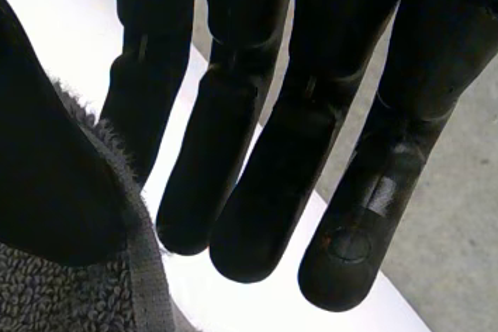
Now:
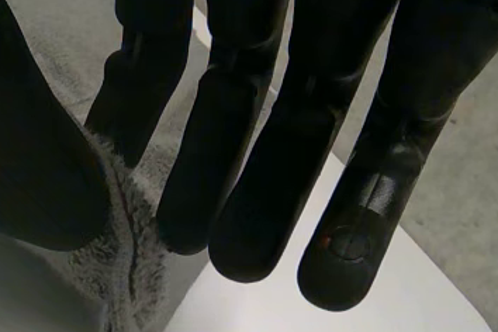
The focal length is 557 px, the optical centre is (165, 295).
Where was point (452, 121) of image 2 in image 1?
out of view
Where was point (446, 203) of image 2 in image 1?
out of view
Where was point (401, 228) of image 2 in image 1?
out of view
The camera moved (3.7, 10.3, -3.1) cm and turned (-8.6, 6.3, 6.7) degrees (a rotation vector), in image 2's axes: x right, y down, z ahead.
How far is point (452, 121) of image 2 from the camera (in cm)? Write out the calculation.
Match in image 1: out of view, so can't triangulate
Estimated depth: about 57.6 cm
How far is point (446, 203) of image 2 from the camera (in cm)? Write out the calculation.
Match in image 1: out of view, so can't triangulate
Estimated depth: about 60.9 cm
